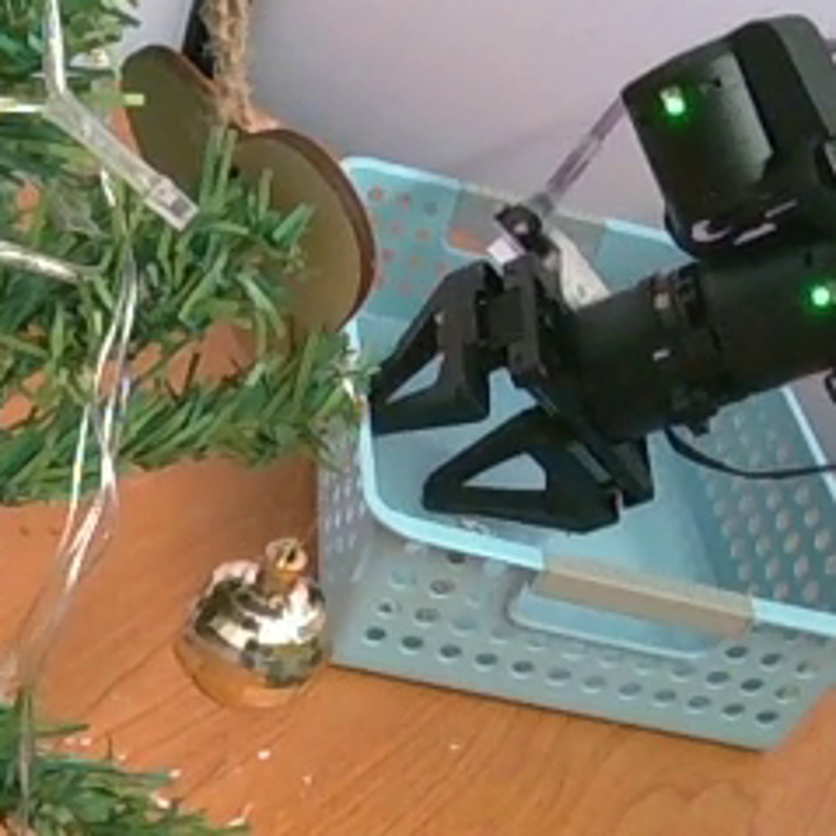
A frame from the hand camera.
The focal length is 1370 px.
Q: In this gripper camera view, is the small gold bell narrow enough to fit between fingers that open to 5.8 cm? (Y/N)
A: Y
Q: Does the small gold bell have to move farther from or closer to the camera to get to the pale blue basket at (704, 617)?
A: Farther
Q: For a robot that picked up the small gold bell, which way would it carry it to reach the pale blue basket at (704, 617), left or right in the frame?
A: Right
